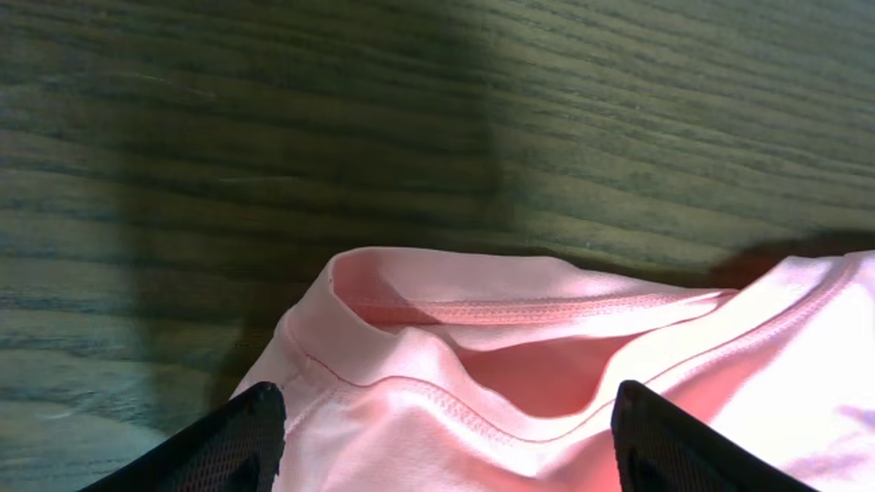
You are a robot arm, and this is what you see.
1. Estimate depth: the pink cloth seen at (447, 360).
12.4 cm
